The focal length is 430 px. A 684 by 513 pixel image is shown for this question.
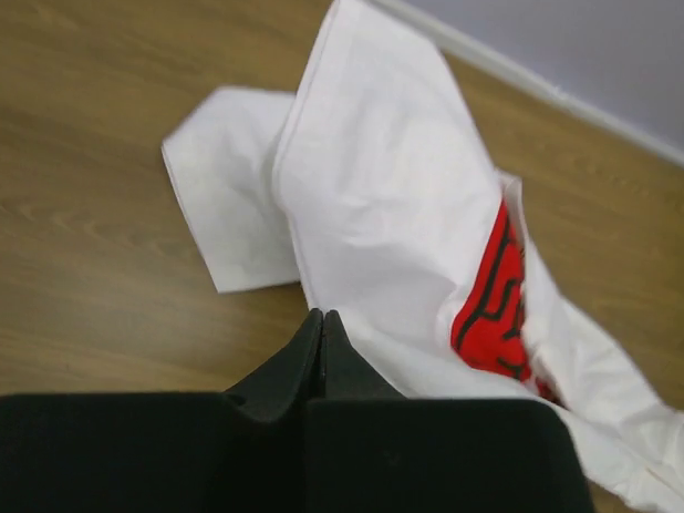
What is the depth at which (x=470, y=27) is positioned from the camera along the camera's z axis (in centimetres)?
49.8

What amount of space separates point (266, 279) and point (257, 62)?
0.690 feet

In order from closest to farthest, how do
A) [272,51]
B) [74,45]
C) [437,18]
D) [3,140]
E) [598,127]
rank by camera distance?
[3,140] < [74,45] < [272,51] < [437,18] < [598,127]

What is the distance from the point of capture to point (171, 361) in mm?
339

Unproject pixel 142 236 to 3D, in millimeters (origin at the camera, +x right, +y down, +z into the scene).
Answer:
(-162, -16, 351)

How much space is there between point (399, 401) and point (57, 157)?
39.6cm

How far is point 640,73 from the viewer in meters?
0.502

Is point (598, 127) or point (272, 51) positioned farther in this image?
point (598, 127)

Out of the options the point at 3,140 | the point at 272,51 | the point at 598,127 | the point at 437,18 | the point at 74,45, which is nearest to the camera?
the point at 3,140

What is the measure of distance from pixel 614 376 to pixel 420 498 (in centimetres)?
50.9

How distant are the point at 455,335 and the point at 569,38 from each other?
36.0 centimetres

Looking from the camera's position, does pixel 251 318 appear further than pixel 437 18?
No

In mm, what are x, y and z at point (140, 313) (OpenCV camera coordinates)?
(-159, 45, 339)

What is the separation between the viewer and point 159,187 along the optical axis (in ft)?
1.192

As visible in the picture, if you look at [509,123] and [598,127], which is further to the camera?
[598,127]

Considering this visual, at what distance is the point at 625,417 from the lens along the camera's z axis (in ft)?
1.411

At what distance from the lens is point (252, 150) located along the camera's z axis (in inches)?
15.02

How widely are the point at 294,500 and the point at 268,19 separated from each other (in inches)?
18.12

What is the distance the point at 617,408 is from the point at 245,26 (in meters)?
0.528

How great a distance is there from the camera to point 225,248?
0.370 m

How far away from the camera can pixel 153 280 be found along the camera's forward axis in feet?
1.138

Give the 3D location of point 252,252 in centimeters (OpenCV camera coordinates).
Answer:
(-7.7, -0.4, 37.7)

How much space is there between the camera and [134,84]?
37.4 cm
